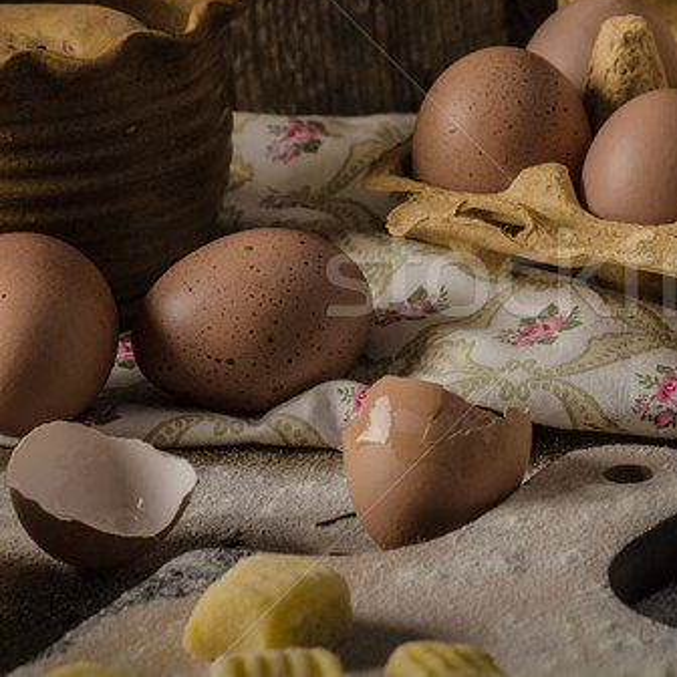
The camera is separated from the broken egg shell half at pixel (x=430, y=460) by 52 cm.
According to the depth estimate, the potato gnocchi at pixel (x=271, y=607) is 47 cm from the camera.
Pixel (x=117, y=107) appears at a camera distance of 62 cm.
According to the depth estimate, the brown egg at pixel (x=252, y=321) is 58 cm from the camera.
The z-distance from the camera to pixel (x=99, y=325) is 57 cm.
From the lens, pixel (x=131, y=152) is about 62 cm away.
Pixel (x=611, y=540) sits 50 cm from the camera.
